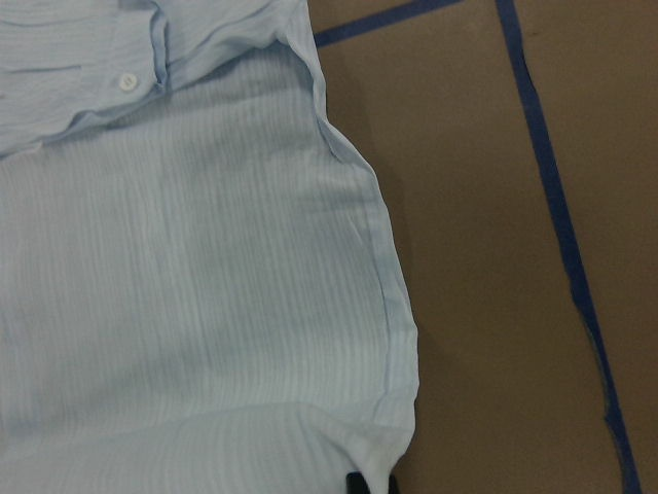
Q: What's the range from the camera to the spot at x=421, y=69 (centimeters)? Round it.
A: 29cm
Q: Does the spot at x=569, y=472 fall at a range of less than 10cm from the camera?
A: no
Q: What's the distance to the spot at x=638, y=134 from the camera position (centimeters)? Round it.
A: 26cm
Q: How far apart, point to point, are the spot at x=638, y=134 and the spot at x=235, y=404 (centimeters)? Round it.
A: 28cm
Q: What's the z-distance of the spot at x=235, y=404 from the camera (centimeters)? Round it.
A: 30cm
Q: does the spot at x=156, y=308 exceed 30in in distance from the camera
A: no
